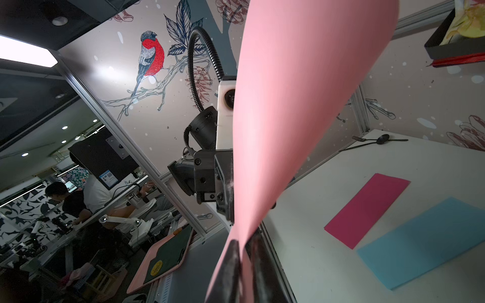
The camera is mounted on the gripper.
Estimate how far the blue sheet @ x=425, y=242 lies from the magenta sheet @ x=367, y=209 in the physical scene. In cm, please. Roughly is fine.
15 cm

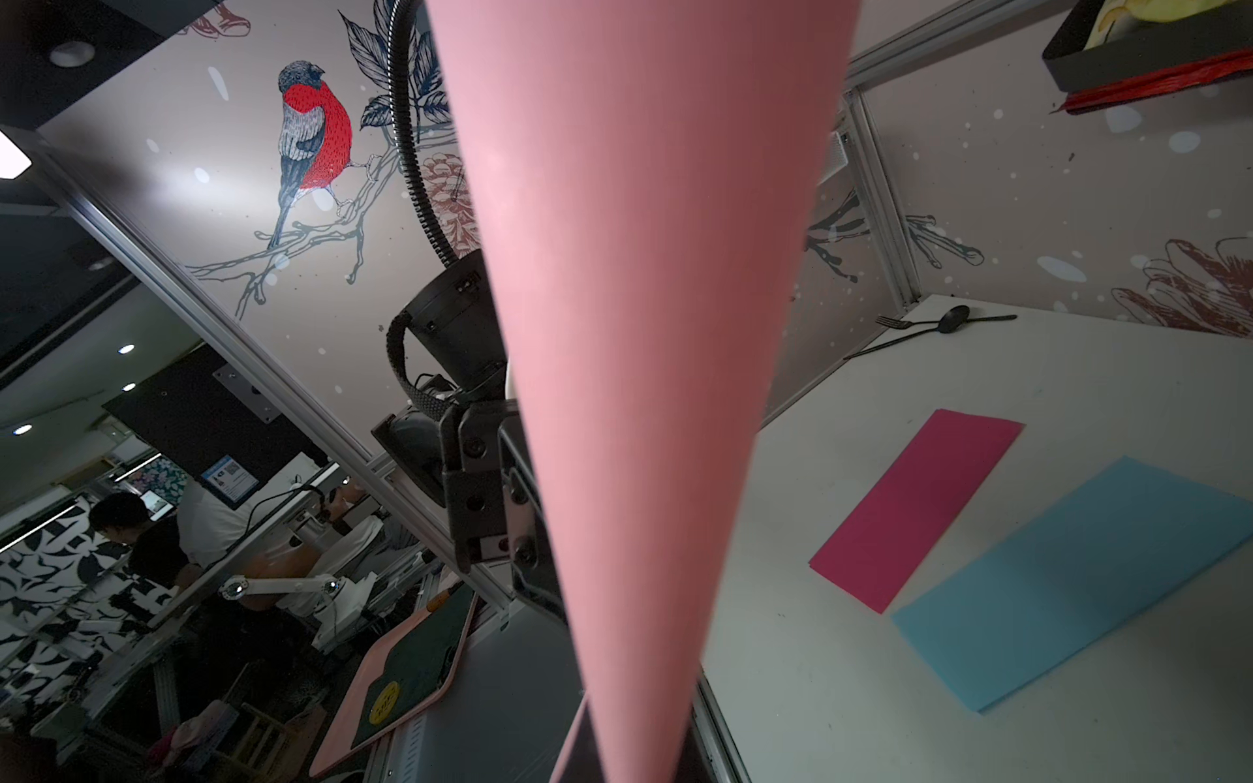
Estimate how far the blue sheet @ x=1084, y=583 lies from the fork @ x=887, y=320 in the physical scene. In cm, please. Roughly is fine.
54 cm

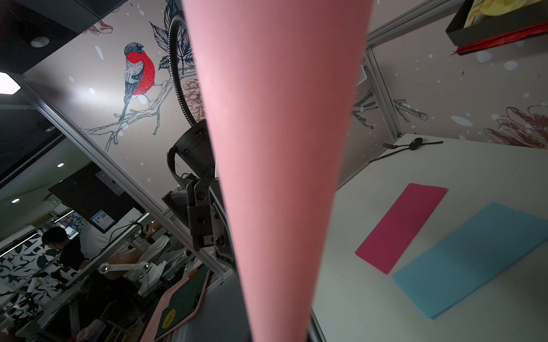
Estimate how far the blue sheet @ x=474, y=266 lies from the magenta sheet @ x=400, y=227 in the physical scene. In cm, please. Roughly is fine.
17 cm

